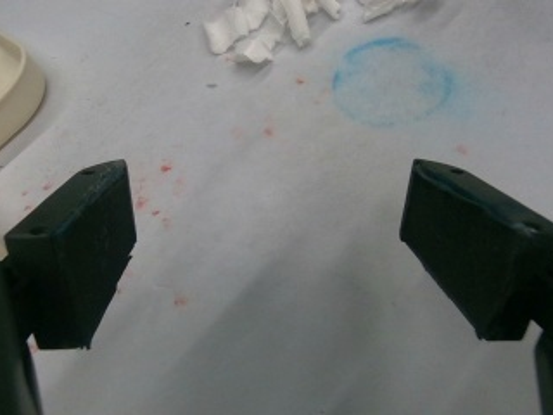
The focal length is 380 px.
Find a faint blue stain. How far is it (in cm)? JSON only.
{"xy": [393, 83], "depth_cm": 14.9}
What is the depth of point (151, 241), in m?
0.14
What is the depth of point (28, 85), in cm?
19.0
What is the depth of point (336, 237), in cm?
12.4
